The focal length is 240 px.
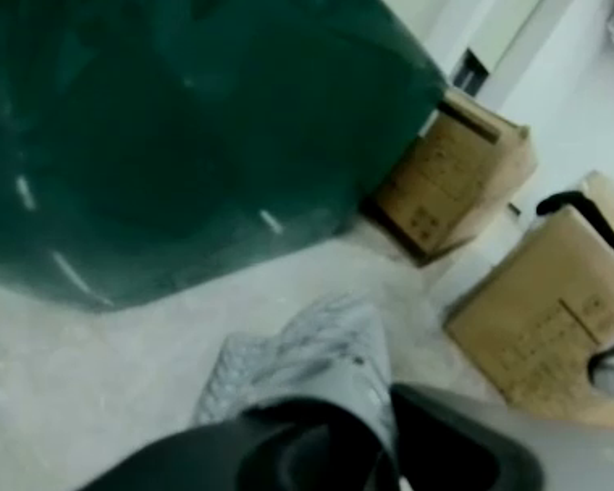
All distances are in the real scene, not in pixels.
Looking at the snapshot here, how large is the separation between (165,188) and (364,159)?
0.347m

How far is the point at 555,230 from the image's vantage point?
1.019 feet

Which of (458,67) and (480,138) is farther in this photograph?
(458,67)

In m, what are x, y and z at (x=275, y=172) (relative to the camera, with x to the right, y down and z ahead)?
(-0.049, -0.109, 0.369)

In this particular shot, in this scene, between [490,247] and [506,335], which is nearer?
[506,335]

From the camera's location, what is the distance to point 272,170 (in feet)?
1.189

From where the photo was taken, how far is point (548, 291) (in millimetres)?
327

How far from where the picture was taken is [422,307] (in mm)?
615

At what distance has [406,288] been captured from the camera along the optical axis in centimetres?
65.7

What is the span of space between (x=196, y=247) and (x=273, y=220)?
14.5 centimetres

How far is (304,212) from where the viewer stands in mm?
509

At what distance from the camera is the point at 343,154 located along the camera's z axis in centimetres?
41.8

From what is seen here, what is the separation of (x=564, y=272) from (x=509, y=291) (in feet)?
0.419

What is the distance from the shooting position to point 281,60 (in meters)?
0.230

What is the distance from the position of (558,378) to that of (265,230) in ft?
2.377

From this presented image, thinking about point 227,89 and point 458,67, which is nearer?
point 227,89

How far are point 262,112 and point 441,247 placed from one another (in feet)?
2.367

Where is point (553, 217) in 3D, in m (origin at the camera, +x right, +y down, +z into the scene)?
(0.475, -0.070, 0.322)

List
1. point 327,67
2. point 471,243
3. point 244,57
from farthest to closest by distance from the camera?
point 471,243 > point 327,67 > point 244,57

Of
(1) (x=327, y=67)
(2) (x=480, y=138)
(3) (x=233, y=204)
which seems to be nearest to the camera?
(1) (x=327, y=67)

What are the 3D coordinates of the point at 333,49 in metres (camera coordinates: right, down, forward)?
(0.017, -0.223, 0.242)

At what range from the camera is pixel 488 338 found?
45.3 centimetres

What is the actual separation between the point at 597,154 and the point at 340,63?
10.393 ft
